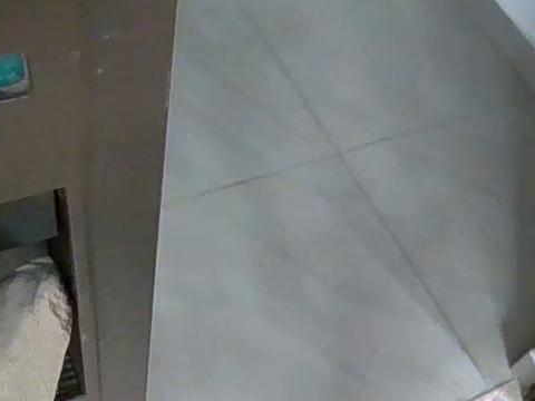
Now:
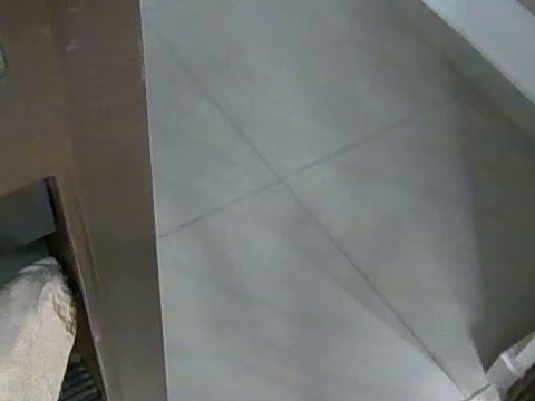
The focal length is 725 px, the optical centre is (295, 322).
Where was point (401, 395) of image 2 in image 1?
[428, 376]
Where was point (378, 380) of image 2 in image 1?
[408, 358]
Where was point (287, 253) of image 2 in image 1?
[336, 224]
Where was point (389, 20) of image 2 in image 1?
[461, 16]
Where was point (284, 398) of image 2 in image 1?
[318, 361]
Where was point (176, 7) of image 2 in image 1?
out of view
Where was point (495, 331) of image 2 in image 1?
[524, 330]
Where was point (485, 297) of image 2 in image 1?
[519, 297]
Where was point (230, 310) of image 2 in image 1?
[276, 270]
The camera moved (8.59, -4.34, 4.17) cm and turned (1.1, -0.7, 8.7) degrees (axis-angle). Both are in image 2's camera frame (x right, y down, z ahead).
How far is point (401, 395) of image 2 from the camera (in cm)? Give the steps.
Match in image 1: (428, 376)
Lens distortion: small
Corrected for the turn = (428, 376) rotated by (-1.1, 0.7, -8.7) degrees = (445, 369)
Shift in x = 445 − 401 = 44 px
Pixels from centre = 445 − 295 = 150 px
Depth = (focal length × move right − pixels from centre × move ahead) ÷ shift = (725 × 8.59 − 150 × 4.17) ÷ 44 = (6227.75 − 625.5) ÷ 44 = 5602.25 ÷ 44 = 127.3 cm
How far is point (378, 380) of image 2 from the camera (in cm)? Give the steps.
Match in image 1: (408, 358)
Lens distortion: small
Corrected for the turn = (408, 358) rotated by (-1.1, 0.7, -8.7) degrees = (422, 354)
Shift in x = 422 − 378 = 44 px
Pixels from centre = 422 − 295 = 127 px
Depth = (focal length × move right − pixels from centre × move ahead) ÷ shift = (725 × 8.59 − 127 × 4.17) ÷ 44 = (6227.75 − 529.59) ÷ 44 = 5698.16 ÷ 44 = 129.5 cm
